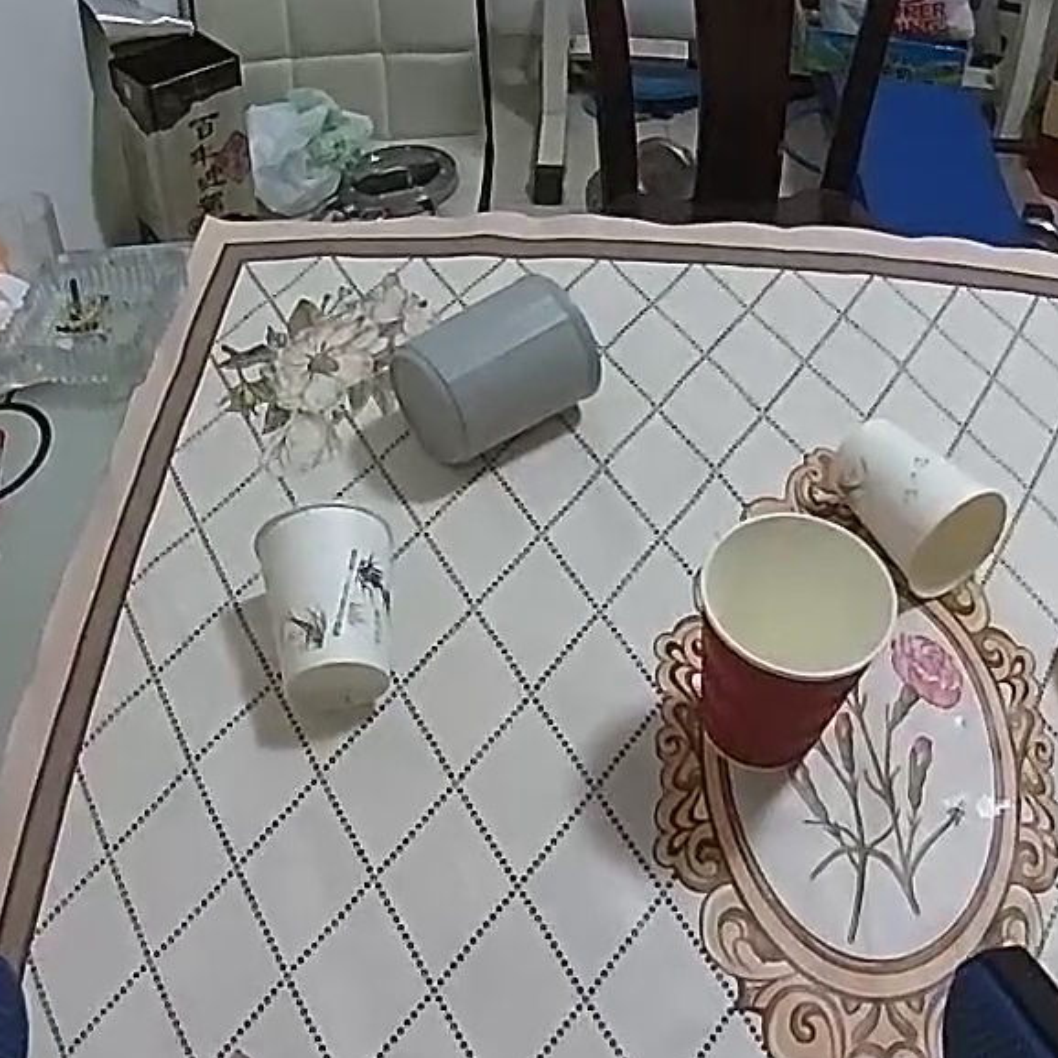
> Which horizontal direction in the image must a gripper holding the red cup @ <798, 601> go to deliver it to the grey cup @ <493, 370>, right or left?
Left
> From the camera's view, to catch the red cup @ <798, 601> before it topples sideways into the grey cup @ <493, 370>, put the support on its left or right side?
Left
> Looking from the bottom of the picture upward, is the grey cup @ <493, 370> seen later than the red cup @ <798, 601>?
Yes
